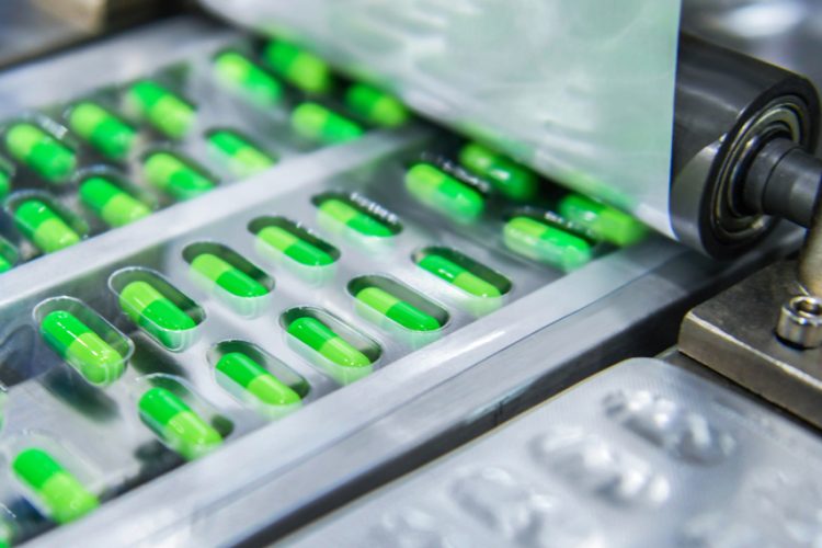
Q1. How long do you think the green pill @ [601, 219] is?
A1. 1.8 cm

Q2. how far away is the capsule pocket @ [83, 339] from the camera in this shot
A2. 35.5 cm

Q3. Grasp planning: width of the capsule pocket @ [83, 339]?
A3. 1.0 cm

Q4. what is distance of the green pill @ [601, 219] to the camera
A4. 38.6 cm

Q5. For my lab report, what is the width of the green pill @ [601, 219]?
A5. 0.6 cm

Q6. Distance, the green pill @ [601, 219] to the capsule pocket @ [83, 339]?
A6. 10.3 cm

